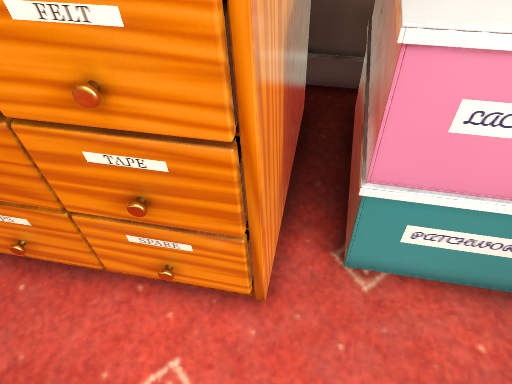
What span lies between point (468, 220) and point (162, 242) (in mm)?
376

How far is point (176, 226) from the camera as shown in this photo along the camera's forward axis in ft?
1.50

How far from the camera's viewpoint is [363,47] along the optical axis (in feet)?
2.79

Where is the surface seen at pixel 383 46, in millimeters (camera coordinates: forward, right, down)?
(473, 151, -172)

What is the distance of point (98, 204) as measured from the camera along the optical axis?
1.488 feet

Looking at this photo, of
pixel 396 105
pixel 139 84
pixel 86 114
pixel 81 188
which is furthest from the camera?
pixel 81 188

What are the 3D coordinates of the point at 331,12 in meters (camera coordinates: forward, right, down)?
(0.809, 0.153, -0.364)

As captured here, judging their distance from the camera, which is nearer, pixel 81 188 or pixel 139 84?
pixel 139 84

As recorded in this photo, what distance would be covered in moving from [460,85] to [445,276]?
0.34 m

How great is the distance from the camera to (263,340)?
1.834ft

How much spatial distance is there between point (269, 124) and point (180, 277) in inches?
10.72

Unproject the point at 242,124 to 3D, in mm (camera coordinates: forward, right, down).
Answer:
(334, -11, -56)

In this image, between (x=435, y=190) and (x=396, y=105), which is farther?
(x=435, y=190)

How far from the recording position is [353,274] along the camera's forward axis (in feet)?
2.03

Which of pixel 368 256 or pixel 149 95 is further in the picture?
pixel 368 256

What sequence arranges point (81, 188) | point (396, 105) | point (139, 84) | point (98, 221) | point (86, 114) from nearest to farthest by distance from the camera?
1. point (139, 84)
2. point (86, 114)
3. point (396, 105)
4. point (81, 188)
5. point (98, 221)

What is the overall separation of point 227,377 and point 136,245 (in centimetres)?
21.3

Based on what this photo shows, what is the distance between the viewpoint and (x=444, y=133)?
15.63 inches

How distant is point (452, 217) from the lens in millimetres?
489

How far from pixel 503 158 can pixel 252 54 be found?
11.40 inches

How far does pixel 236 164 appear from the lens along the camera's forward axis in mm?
359

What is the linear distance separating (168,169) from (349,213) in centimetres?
36.3

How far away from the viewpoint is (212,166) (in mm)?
363
